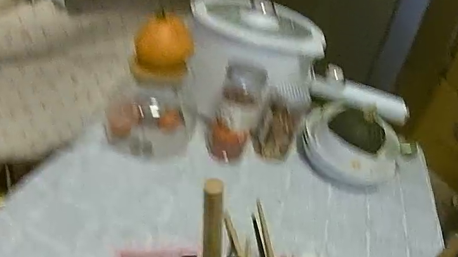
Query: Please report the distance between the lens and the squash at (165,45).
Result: ~481 mm
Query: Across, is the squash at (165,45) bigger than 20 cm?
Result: No
